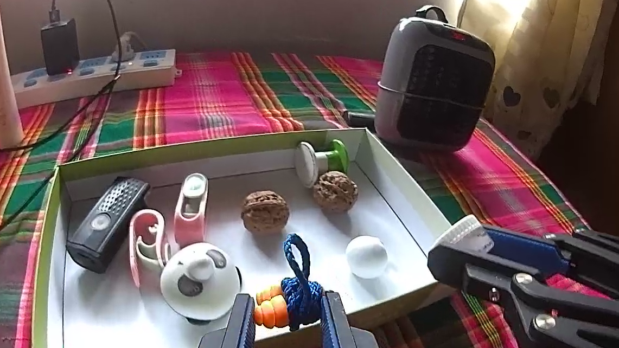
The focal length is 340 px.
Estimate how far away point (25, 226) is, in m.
0.188
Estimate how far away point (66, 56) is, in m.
0.311
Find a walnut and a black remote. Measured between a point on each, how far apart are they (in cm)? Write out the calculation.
Walnut: at (263, 211), depth ≈ 20.1 cm
Black remote: at (101, 233), depth ≈ 16.8 cm
Gap across the image ≈ 9.2 cm
Depth gap = 20.1 − 16.8 = 3.3 cm
Distance = √(gap across the image² + depth gap²) = √(9.2² + 3.3²) = 9.8 cm
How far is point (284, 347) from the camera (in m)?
0.146
